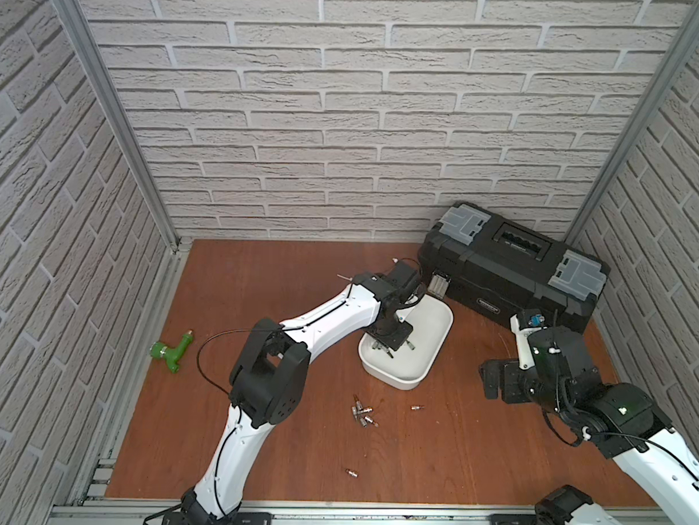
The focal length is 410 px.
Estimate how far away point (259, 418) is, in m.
0.566
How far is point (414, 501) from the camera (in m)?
0.796
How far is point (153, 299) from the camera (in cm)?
114.8
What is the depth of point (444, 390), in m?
0.939
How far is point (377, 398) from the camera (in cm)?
92.4
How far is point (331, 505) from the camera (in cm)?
80.8
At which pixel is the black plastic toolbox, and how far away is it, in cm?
(562, 287), 90.1 cm
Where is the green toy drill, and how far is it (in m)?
(171, 355), 0.973 m
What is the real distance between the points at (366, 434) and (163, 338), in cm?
54.8
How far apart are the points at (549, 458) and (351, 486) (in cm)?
41.0
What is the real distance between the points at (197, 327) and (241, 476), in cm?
49.1
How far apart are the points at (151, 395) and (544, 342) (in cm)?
82.4
